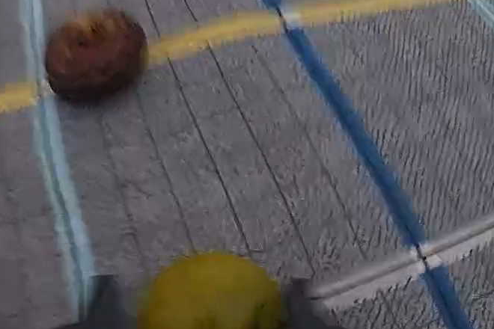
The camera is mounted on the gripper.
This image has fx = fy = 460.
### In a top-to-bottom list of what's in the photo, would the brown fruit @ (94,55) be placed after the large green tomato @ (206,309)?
No

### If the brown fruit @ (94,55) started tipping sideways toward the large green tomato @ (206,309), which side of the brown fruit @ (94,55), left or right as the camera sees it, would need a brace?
Right

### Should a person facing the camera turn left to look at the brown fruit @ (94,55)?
No

